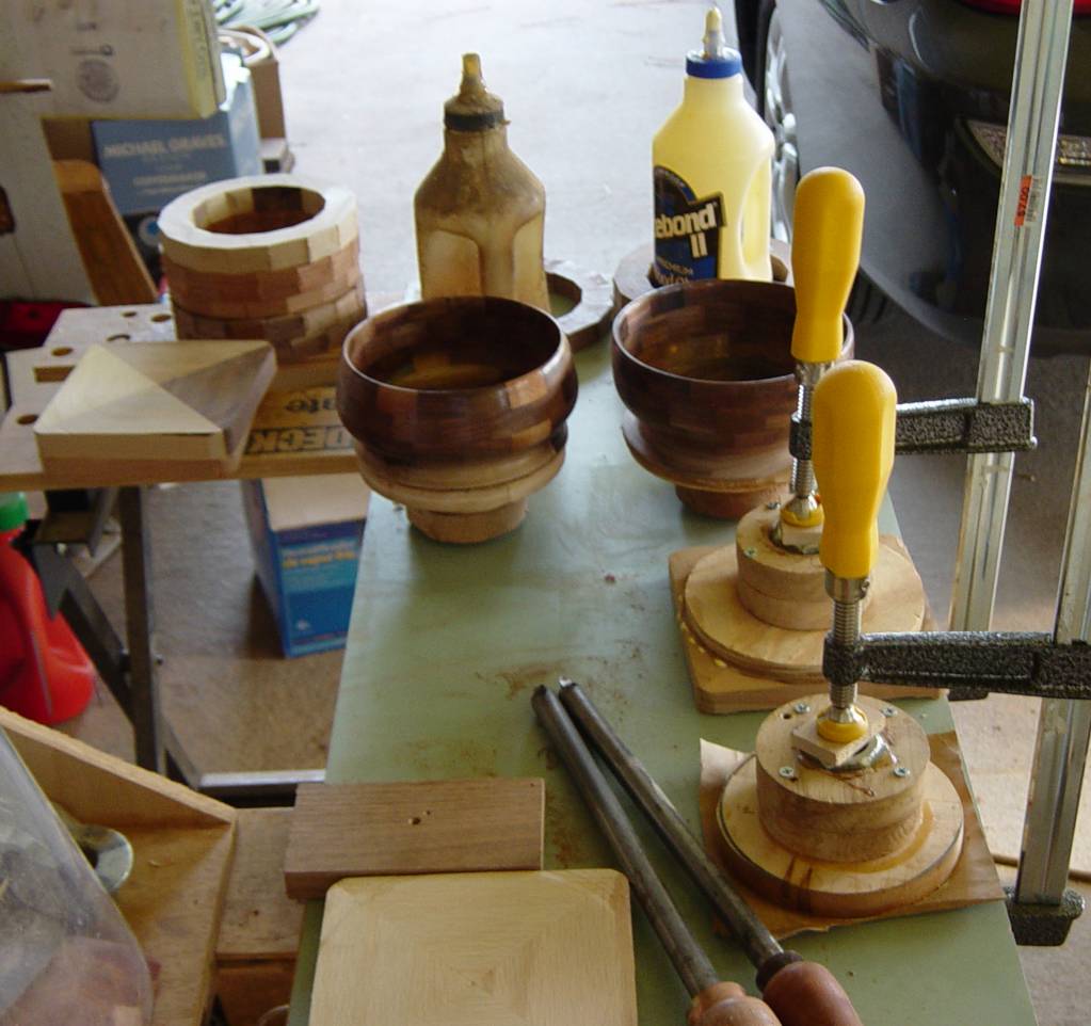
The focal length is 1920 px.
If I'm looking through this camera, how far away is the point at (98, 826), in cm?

125.9 cm

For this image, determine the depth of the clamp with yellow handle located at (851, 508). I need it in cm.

105.3 cm

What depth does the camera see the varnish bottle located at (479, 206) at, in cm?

161.5 cm

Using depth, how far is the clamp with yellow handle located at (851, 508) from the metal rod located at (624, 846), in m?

0.264 m

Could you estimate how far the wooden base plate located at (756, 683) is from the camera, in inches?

50.7 in

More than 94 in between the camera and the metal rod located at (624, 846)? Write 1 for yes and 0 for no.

0

